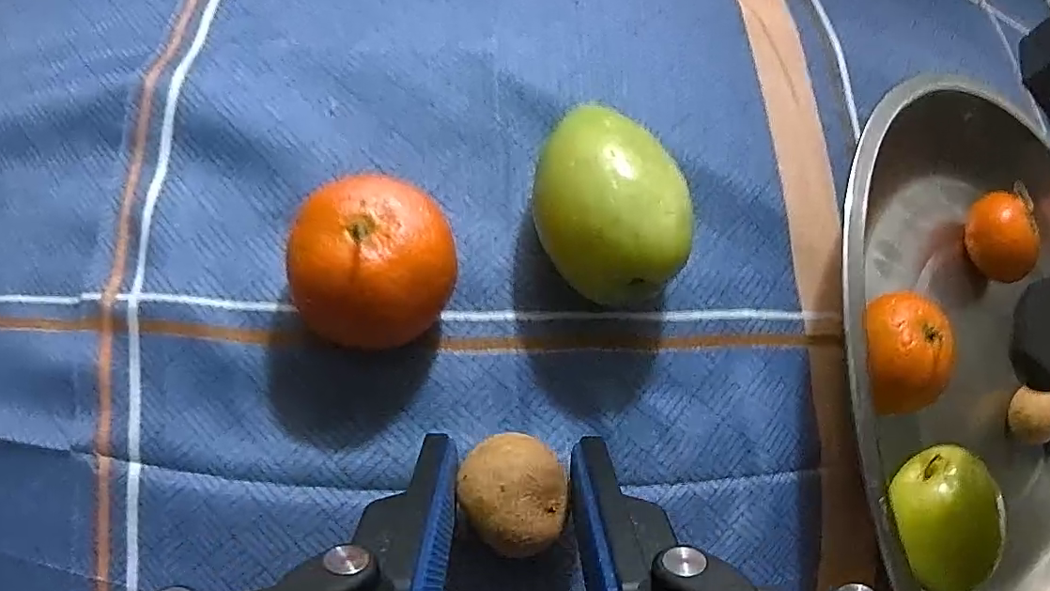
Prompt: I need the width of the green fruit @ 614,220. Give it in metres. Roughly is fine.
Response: 0.04

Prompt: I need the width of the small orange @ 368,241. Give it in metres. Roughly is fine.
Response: 0.04

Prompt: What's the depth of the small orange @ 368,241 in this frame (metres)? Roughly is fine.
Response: 0.12

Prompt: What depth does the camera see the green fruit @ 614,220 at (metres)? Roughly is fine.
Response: 0.12

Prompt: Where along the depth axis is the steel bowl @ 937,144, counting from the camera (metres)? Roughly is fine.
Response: 0.18

